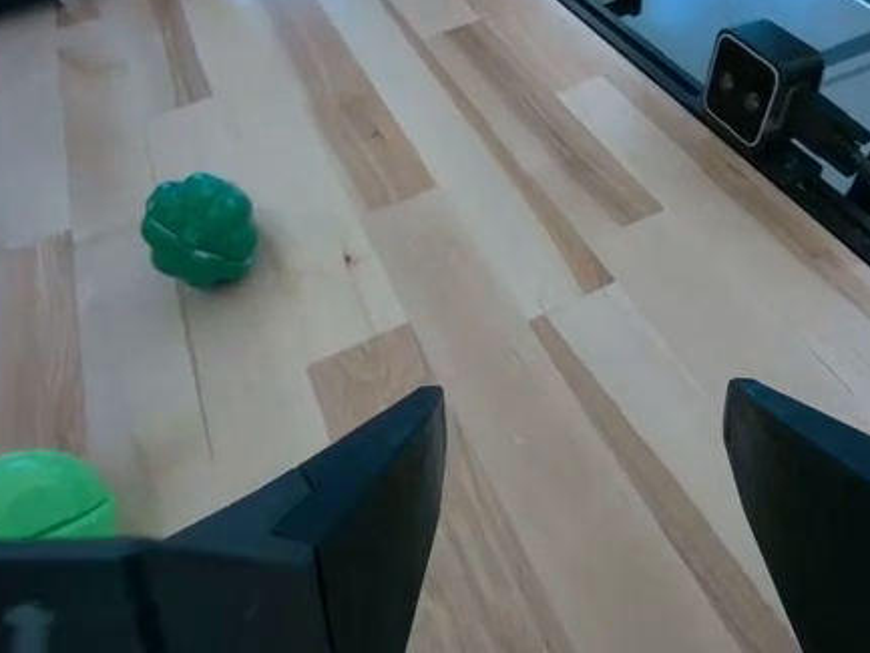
- How much should the end effector move right or left, up or down, and forward or back to get to the bright green toy fruit seen at (31, 495)? Give it in cm.
- left 16.4 centimeters / down 7.1 centimeters / forward 7.1 centimeters
